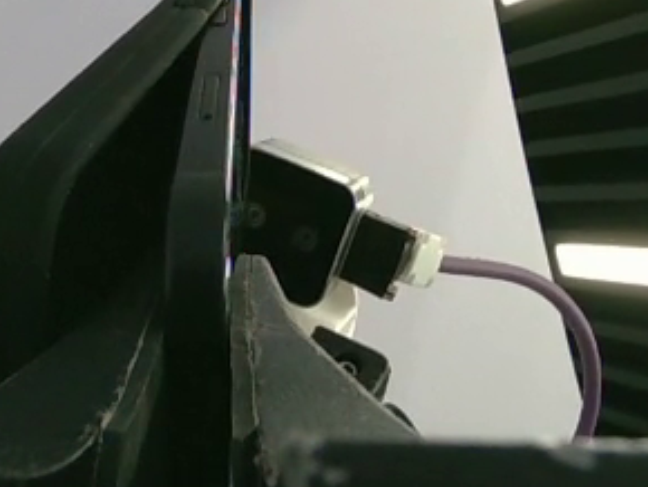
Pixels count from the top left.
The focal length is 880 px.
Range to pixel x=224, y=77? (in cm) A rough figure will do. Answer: Roughly 14 centimetres
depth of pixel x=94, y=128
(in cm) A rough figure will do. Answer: Roughly 12 centimetres
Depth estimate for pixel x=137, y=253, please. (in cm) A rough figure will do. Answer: Roughly 13 centimetres
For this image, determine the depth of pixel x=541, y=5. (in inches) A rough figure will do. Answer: Roughly 109 inches
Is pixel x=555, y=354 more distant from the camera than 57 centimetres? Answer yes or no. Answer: Yes
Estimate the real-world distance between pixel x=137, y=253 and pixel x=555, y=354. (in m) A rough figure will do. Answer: Roughly 0.93 metres
